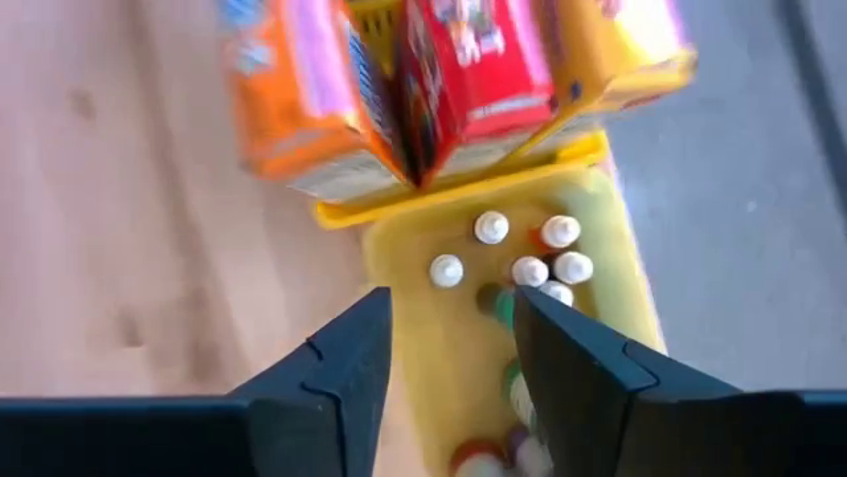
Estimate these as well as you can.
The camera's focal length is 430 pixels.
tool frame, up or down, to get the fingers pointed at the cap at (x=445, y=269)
In the end effector's frame, pointing straight at the cap at (x=445, y=269) requires the gripper to move down.
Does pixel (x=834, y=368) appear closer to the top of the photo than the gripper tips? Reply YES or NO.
NO.
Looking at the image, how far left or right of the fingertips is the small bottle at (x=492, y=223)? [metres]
0.028 metres to the right to line up with the small bottle at (x=492, y=223).
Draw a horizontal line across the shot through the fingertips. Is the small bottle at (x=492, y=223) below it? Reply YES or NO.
NO.
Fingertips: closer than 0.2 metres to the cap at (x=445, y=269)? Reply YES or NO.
YES
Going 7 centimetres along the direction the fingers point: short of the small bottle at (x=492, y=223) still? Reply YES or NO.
YES
